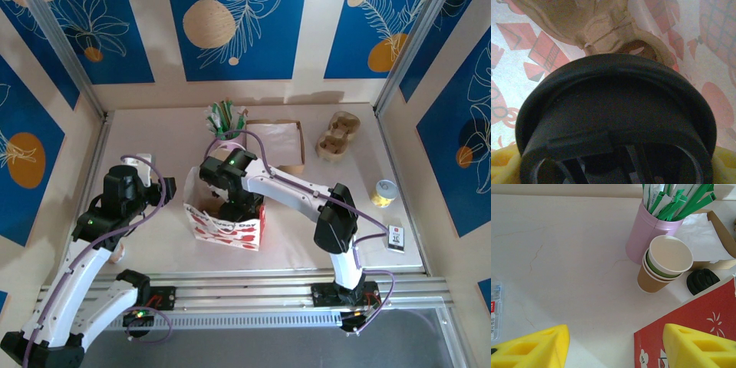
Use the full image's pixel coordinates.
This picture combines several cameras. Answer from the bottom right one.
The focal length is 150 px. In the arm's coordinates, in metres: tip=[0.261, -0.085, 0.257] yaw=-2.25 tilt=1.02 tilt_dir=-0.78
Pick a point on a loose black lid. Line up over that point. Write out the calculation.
Loose black lid: at (702, 281)
Going straight down, the gripper lands at: (595, 357)
Error right in the image ≈ 0.266 m
Error up in the image ≈ 0.176 m
Image right, in the arm's axes = (cos(yaw), sin(yaw)) = (cos(-2.25), sin(-2.25)) = (-0.628, -0.778)
Image up, in the arm's axes = (-sin(yaw), cos(yaw)) = (0.778, -0.628)
Move = error right × image right + error up × image up = 0.266 × (-0.628, -0.778) + 0.176 × (0.778, -0.628) = (-0.030, -0.317) m
New position = tip + move = (0.261, -0.085) + (-0.030, -0.317) = (0.231, -0.402) m
Length of the move = √((-0.030)² + (-0.317)²) = 0.318 m
Lined up before moving (within 0.02 m)? 0.318 ≥ 0.02, so no
